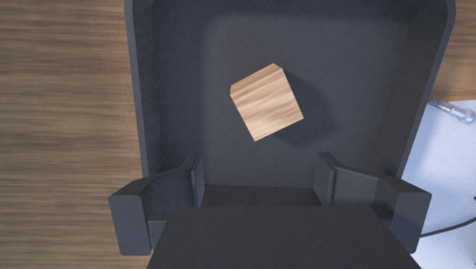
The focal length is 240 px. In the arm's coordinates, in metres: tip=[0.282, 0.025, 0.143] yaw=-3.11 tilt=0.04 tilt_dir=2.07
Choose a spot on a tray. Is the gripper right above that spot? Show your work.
Tray: pixel (328, 69)
Going straight down, the gripper lands at: (252, 136)
Offset right in the picture ~ 0.069 m
Offset up in the picture ~ 0.044 m
Picture right, in the arm's axes = (cos(yaw), sin(yaw)) = (cos(-3.11), sin(-3.11)) = (-1.000, -0.032)
Picture up, in the arm's axes = (-sin(yaw), cos(yaw)) = (0.032, -1.000)
Move = offset right * picture right + offset up * picture up = 0.069 * (-1.000, -0.032) + 0.044 * (0.032, -1.000) = (-0.068, -0.046) m
New position = tip + move = (0.282, 0.025) + (-0.068, -0.046) = (0.214, -0.021) m
Distance to move = sqrt((-0.068)**2 + (-0.046)**2) = 0.082 m
Lined up (within 0.02 m)? 0.082 >= 0.02, so no
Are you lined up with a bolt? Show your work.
Bolt: pixel (452, 109)
Going straight down, the gripper lands at: (252, 136)
Offset right in the picture ~ 0.184 m
Offset up in the picture ~ 0.007 m
Picture right, in the arm's axes = (cos(yaw), sin(yaw)) = (cos(-3.11), sin(-3.11)) = (-1.000, -0.032)
Picture up, in the arm's axes = (-sin(yaw), cos(yaw)) = (0.032, -1.000)
Move = offset right * picture right + offset up * picture up = 0.184 * (-1.000, -0.032) + 0.007 * (0.032, -1.000) = (-0.184, -0.013) m
New position = tip + move = (0.282, 0.025) + (-0.184, -0.013) = (0.098, 0.012) m
Distance to move = sqrt((-0.184)**2 + (-0.013)**2) = 0.184 m
Lined up (within 0.02 m)? 0.184 >= 0.02, so no
